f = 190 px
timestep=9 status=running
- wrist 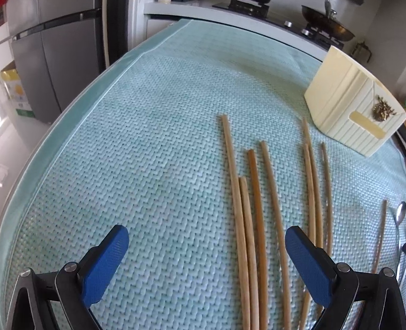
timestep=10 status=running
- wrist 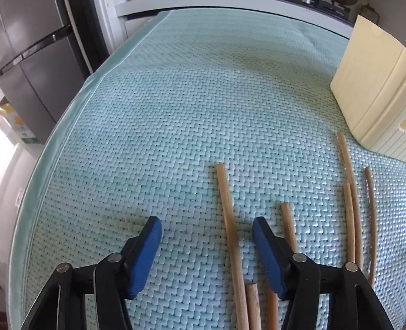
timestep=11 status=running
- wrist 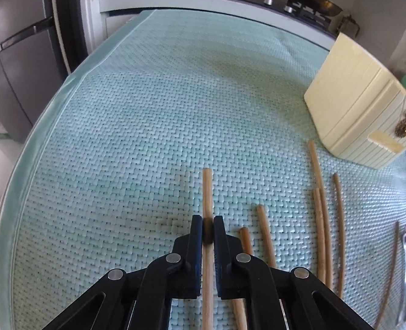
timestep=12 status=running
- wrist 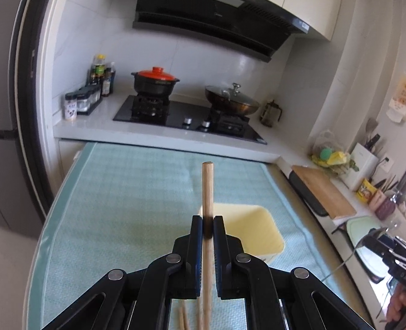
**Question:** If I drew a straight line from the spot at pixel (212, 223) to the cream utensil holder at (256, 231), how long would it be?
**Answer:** 0.324 meters

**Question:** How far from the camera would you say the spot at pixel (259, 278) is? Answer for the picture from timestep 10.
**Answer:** 0.102 meters

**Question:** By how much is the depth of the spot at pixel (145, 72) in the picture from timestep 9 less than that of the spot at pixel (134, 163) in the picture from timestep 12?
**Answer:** 0.354 meters

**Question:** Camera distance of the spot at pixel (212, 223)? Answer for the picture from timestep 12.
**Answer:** 0.119 meters

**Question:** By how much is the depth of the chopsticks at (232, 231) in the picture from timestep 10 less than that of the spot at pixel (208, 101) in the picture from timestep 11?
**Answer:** 0.087 meters

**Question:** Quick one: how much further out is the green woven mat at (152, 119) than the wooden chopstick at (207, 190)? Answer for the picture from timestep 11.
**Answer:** 0.040 meters

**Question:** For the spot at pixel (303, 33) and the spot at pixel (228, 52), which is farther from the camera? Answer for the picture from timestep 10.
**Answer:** the spot at pixel (303, 33)

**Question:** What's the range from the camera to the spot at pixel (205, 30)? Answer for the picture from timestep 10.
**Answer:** 0.307 meters

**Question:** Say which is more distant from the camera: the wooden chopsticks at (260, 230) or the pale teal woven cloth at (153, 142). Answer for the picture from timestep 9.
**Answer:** the pale teal woven cloth

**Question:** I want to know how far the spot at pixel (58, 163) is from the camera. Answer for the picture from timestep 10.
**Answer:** 0.152 meters

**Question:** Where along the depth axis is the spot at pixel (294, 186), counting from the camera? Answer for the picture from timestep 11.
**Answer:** 0.163 meters

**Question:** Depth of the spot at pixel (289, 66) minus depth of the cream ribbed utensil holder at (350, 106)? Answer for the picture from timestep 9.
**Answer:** 0.218 meters

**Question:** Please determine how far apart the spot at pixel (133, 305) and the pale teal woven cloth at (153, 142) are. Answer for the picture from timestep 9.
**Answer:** 0.150 meters

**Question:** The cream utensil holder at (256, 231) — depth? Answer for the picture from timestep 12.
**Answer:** 0.399 meters

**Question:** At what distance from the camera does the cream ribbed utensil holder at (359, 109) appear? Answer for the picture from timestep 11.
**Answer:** 0.139 meters

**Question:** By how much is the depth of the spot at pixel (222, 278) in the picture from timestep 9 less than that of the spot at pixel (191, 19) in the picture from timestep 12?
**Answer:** 0.680 meters

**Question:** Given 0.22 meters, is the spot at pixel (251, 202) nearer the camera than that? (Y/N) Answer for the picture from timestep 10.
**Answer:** Y

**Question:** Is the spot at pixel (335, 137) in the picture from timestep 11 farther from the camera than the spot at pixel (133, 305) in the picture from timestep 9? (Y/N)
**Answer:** Y

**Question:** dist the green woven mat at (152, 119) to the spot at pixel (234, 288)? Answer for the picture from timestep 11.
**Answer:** 0.162 meters

